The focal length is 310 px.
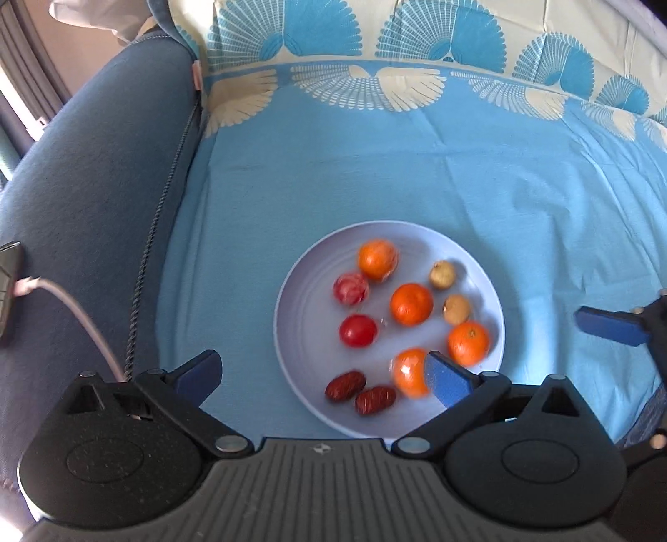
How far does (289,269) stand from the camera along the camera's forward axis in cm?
29.8

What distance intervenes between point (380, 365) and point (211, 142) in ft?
1.268

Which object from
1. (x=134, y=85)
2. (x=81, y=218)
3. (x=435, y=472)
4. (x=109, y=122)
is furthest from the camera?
(x=134, y=85)

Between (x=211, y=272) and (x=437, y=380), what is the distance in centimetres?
23.9

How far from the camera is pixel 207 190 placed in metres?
0.349

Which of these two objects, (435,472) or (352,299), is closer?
(435,472)

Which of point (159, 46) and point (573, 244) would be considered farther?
point (159, 46)

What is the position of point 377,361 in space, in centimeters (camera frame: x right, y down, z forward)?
(4.4, 7.0, 25.4)

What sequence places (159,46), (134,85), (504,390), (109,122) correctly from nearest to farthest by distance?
(504,390), (109,122), (134,85), (159,46)

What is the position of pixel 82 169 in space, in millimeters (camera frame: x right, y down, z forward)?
(-223, -100, 208)

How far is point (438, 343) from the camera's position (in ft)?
0.840

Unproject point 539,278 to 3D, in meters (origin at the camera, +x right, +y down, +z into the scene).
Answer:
(0.232, 0.000, 0.278)

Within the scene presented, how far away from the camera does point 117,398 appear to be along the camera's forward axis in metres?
0.079

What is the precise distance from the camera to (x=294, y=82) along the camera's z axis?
47.1cm

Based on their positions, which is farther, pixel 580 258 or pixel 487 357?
pixel 580 258

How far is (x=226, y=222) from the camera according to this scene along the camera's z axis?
324 mm

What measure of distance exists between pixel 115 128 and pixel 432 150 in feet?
1.290

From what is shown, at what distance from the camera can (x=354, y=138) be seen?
39.4 centimetres

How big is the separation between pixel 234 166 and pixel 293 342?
247mm

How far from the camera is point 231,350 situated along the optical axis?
25.6 cm

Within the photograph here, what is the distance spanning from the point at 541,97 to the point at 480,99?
0.185 meters

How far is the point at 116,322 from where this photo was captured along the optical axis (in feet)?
0.697

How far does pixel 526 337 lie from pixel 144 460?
1.014 feet
